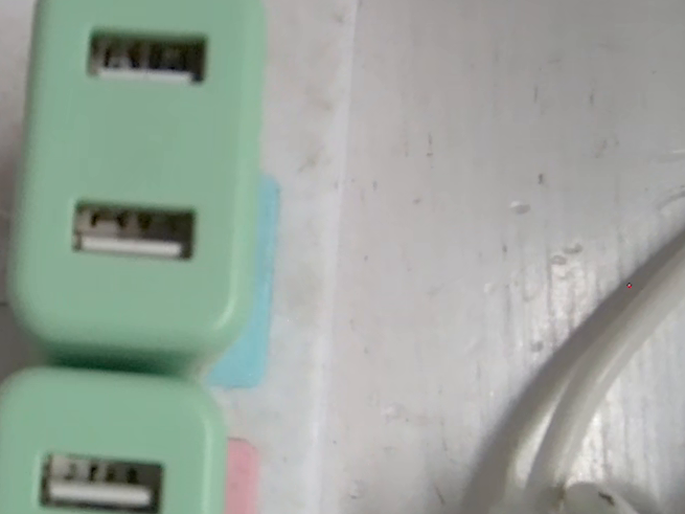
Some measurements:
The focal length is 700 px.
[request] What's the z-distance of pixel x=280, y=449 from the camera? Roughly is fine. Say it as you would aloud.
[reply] ten centimetres
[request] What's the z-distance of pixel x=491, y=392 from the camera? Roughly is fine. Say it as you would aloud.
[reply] fifteen centimetres
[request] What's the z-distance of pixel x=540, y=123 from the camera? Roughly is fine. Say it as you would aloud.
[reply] sixteen centimetres
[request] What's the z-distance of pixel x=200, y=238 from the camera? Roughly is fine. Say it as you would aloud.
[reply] seven centimetres
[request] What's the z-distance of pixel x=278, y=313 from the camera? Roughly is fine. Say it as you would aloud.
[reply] eleven centimetres
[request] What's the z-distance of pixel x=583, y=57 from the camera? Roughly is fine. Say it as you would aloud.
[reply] sixteen centimetres
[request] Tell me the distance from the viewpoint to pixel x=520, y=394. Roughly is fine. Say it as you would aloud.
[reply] fifteen centimetres
